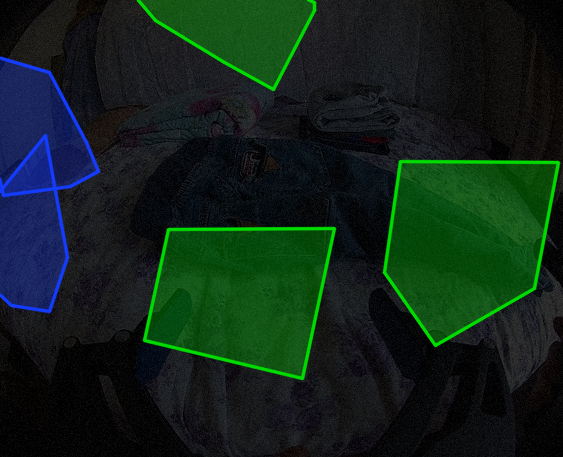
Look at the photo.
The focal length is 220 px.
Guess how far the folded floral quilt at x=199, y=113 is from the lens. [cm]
Close to 47.1 centimeters.
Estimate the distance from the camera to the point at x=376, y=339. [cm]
Depth: 15.5 centimeters.
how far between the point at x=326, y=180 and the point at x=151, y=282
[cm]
Straight line: 26.6 centimeters.
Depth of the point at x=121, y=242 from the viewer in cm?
The point at x=121, y=242 sits about 22.0 centimeters away.
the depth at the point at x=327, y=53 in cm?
The camera is 61.9 centimeters from the point at x=327, y=53.
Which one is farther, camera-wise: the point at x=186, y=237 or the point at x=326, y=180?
The more distant is the point at x=326, y=180.
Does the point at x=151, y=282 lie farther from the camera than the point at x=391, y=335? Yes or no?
yes
